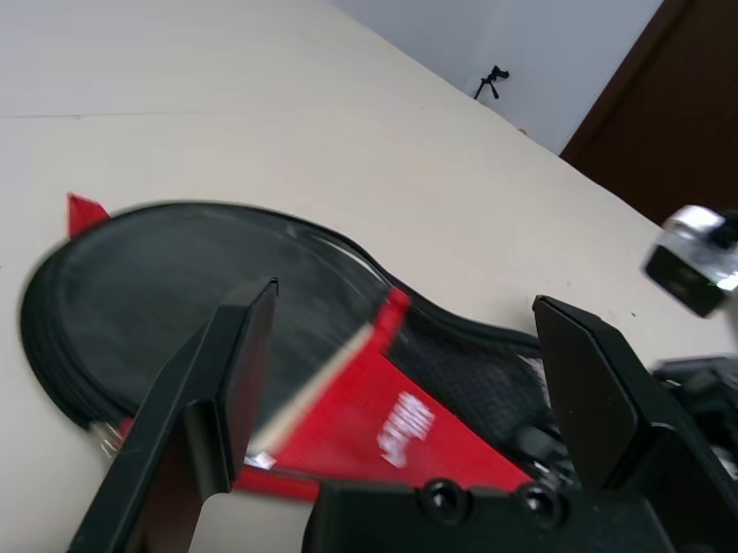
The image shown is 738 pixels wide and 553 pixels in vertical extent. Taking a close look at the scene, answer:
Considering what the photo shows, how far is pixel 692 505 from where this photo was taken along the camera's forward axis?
7.2cm

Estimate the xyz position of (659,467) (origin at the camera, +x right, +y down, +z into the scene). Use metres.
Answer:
(0.051, 0.033, 0.079)

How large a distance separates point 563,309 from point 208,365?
0.082m

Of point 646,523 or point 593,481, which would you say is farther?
point 593,481

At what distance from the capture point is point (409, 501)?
0.059 meters

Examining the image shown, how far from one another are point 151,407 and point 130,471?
0.042ft

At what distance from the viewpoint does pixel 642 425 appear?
0.258 feet

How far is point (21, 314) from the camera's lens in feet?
0.703

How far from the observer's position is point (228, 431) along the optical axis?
8.1cm

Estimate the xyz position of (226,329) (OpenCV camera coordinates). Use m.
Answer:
(-0.029, 0.011, 0.094)

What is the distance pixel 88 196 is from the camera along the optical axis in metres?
0.279

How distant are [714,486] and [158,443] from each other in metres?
0.084

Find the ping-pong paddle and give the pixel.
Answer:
(158, 291)

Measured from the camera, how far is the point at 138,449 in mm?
67

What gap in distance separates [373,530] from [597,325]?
2.82 inches

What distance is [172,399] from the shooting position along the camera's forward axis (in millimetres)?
76
